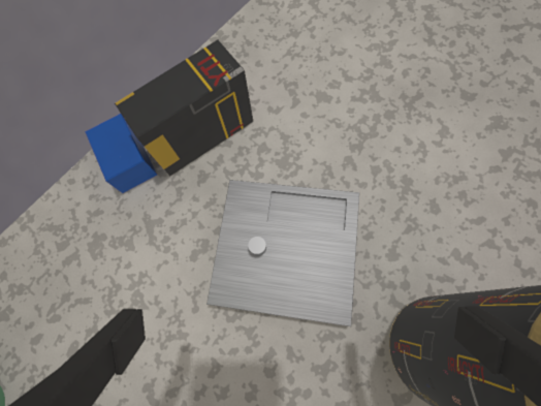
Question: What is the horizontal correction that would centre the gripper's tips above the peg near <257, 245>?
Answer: 2.0 inches.

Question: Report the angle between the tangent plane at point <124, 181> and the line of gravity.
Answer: 0 deg.

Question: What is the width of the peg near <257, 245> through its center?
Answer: 0.5 inches.

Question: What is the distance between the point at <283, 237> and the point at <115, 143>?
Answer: 5.7 inches.

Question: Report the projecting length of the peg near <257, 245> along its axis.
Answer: 0.4 inches.

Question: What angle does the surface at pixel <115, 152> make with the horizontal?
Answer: 0 deg.

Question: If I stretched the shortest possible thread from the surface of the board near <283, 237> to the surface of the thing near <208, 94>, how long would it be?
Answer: 1.4 inches.

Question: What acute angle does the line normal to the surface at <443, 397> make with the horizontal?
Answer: 0 deg.

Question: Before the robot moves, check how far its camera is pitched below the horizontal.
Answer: 70 deg.

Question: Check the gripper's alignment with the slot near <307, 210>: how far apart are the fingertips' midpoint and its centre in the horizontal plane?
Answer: 2.9 inches.

